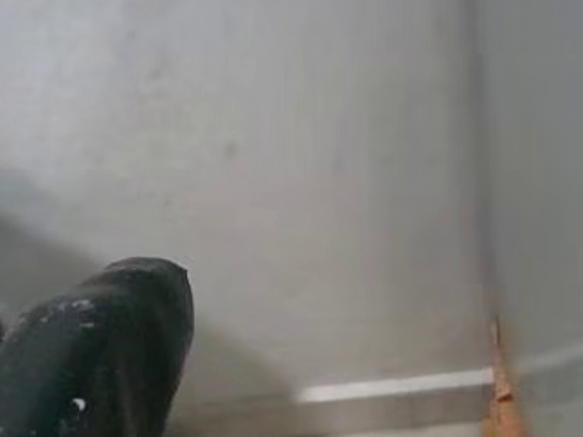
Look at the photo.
[request] How far off is the spot at 161,130 from whoever took this picture? (in centimeters)
[reply] Roughly 65.8cm.
[request] Give the depth of the spot at 225,137 relative to the camera. (in centimeters)
[reply] Roughly 65.8cm.
[request] Need the closer of the spot at 29,160 and the spot at 380,434 to the camera.
[reply] The spot at 29,160.
[request] What's the depth of the spot at 443,355 in this frame? (in centimeters)
[reply] Roughly 81.8cm.
[request] Compare the spot at 339,427 with the spot at 337,44: which one is closer to the camera?
[reply] The spot at 337,44.
[request] Measure the straight-line distance from the spot at 339,427 to the spot at 337,44. (in centimeters)
[reply] Roughly 50.4cm.
[request] how far is the spot at 380,434 from the spot at 161,130 in real life
(in centimeters)
[reply] Roughly 48.1cm.
